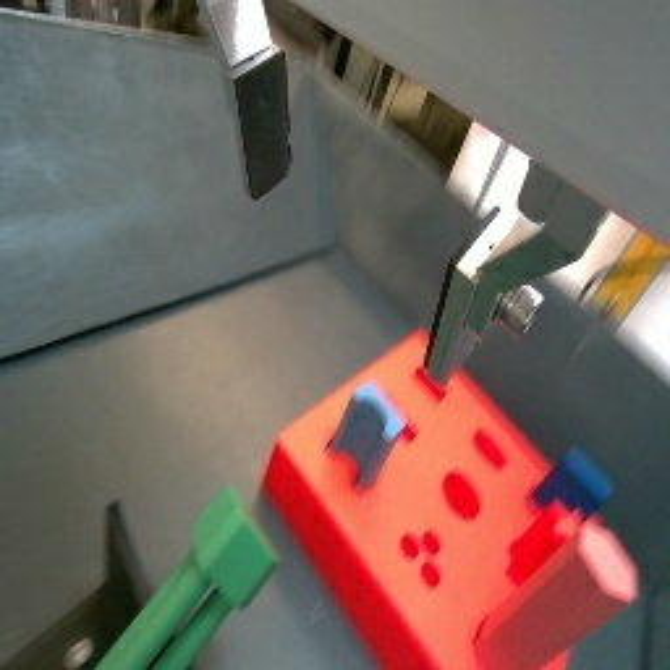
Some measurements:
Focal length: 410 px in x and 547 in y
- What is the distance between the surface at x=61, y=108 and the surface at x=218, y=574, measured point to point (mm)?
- 348 millimetres.
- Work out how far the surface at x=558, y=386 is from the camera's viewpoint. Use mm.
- 470 millimetres.
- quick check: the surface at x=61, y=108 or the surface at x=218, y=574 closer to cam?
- The surface at x=218, y=574.
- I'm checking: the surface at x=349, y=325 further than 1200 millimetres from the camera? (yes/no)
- No.
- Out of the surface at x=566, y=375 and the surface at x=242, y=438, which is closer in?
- The surface at x=242, y=438.
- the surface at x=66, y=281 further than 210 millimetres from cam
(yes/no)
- Yes.
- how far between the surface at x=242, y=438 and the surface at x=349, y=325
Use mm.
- 204 millimetres.
